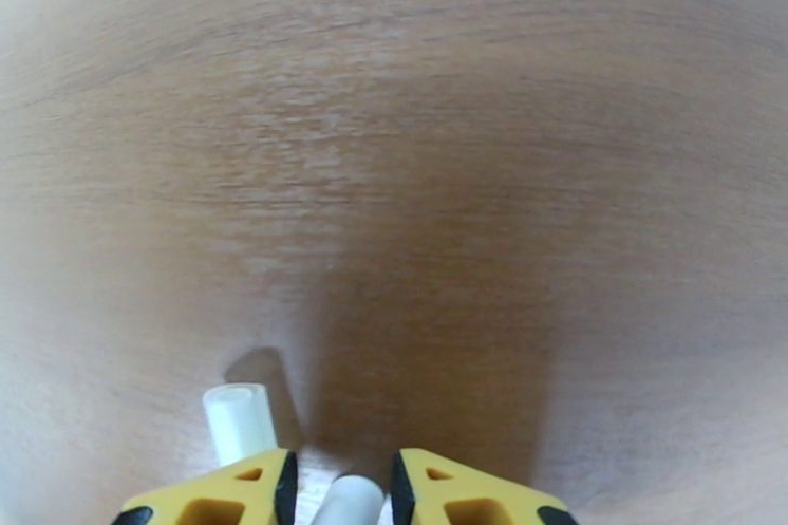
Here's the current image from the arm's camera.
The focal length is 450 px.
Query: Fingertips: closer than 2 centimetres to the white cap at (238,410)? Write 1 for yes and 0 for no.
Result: 0
